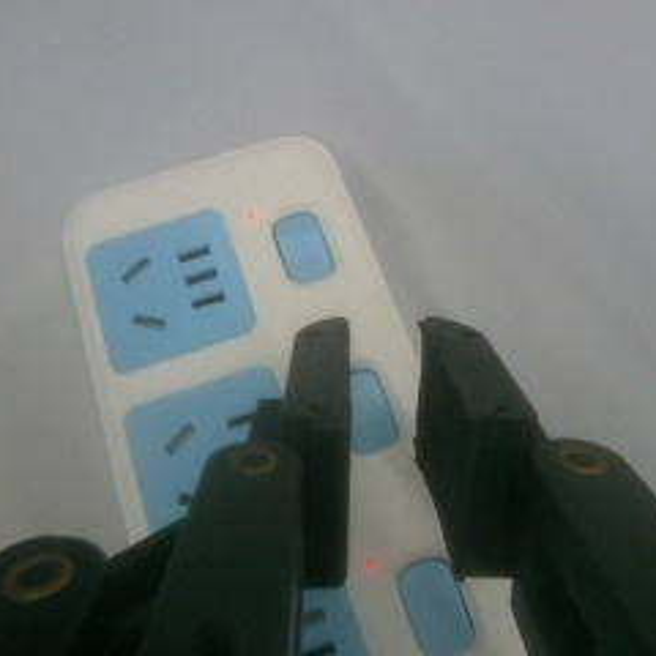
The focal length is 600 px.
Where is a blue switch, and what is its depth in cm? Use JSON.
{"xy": [304, 247], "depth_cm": 14.5}
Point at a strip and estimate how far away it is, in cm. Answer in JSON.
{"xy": [206, 315], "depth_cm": 13.8}
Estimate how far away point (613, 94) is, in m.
0.195
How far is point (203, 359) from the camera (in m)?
0.135
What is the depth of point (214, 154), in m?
0.187
